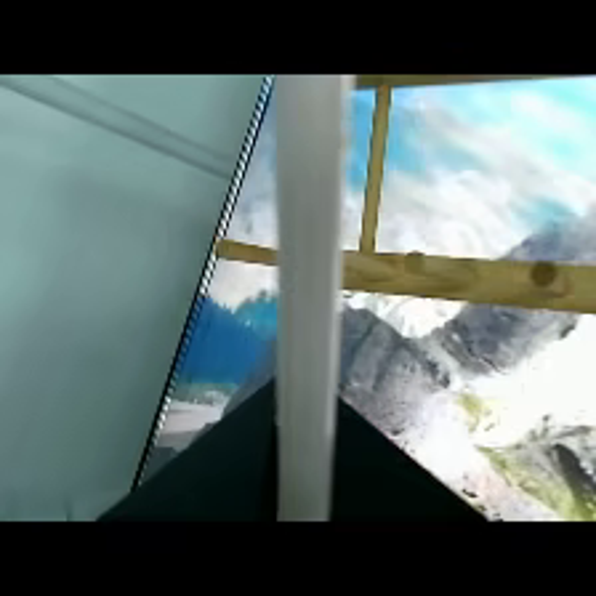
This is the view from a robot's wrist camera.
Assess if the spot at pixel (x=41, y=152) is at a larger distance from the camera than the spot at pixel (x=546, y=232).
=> Yes.
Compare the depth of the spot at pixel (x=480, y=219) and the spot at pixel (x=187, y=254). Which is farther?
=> The spot at pixel (x=187, y=254).
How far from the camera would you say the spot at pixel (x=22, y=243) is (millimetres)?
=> 363mm.
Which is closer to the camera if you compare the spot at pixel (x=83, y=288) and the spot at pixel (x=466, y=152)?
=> The spot at pixel (x=466, y=152).
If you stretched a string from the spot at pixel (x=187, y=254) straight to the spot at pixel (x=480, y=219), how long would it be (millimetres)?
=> 178mm.
